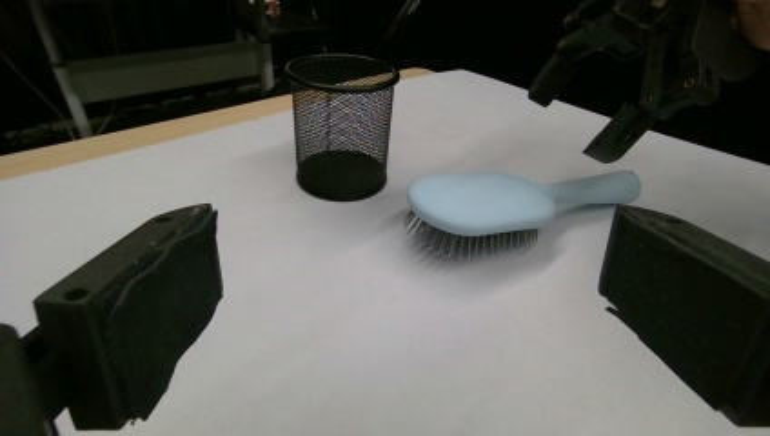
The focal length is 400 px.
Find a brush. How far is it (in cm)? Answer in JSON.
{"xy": [480, 213], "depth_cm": 27.3}
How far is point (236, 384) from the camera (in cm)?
20.2
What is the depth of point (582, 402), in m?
0.21
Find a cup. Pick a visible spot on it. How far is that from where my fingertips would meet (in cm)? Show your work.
Where the fingertips would meet: pixel (417, 244), depth: about 11.4 cm
Cup: pixel (355, 131), depth: about 30.3 cm
Ahead = object depth - fingertip depth = 30.3 - 11.4 = 18.9 cm
Right of the fingertips: about -3.2 cm
Down from the fingertips: about -7.4 cm
Total distance = sqrt(ahead^2 + right^2 + down^2) = sqrt(18.9^2 + (-3.2)^2 + (-7.4)^2) = 20.5 cm
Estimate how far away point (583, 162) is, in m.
0.43
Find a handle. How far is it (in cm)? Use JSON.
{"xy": [612, 188], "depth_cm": 35.5}
